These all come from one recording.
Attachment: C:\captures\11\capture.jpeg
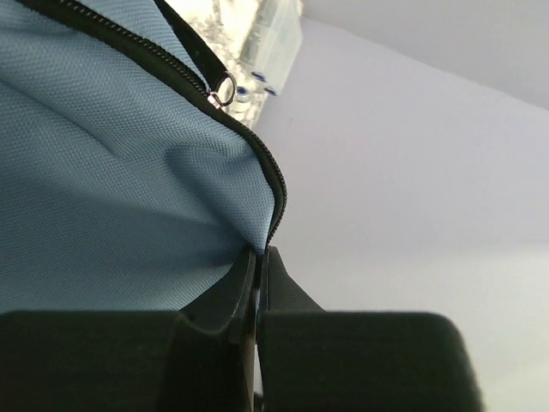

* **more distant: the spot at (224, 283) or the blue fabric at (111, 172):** The blue fabric at (111, 172)
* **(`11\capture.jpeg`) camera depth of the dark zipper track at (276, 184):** 13.2 cm
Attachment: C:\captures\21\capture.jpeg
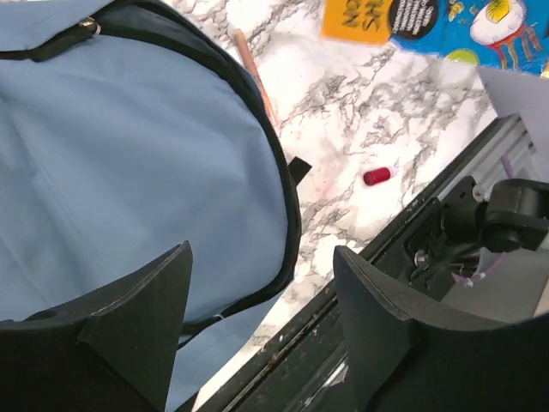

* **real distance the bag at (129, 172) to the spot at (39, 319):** 21.4 cm
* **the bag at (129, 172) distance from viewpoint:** 26.6 cm
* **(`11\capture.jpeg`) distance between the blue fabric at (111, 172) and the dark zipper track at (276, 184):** 6.5 cm
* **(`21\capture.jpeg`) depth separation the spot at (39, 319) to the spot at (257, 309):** 21.7 cm
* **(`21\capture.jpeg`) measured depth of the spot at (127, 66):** 26.8 cm
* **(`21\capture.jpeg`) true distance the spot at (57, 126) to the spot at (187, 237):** 12.8 cm
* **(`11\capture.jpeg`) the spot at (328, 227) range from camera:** 86.4 cm
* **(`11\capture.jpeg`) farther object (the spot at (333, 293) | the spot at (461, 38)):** The spot at (333, 293)
